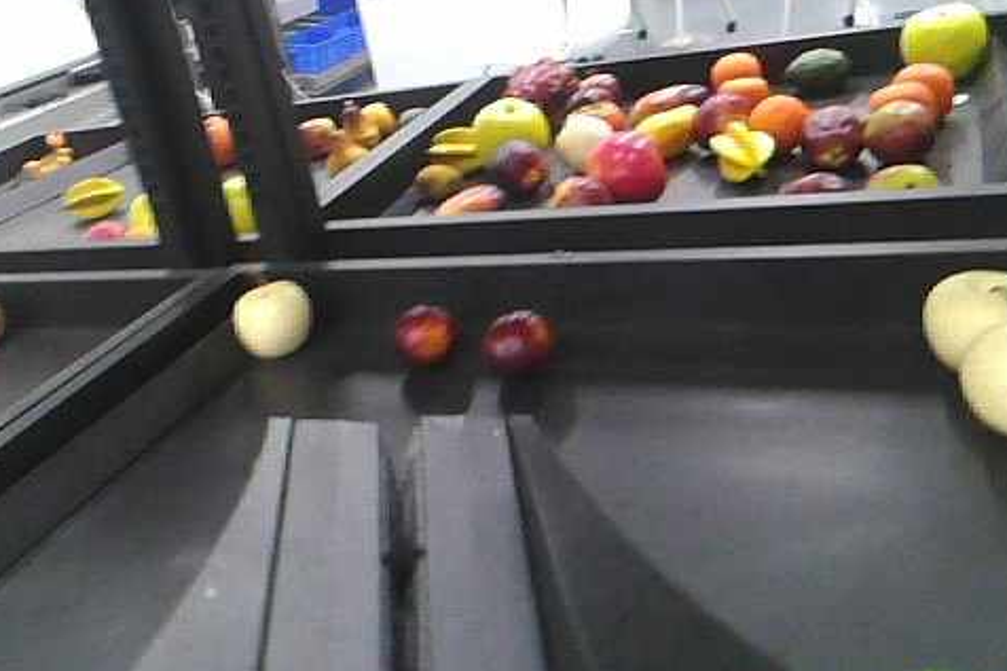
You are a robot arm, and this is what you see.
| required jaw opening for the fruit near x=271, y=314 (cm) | 8.5 |
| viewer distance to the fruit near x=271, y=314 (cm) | 110.3 |
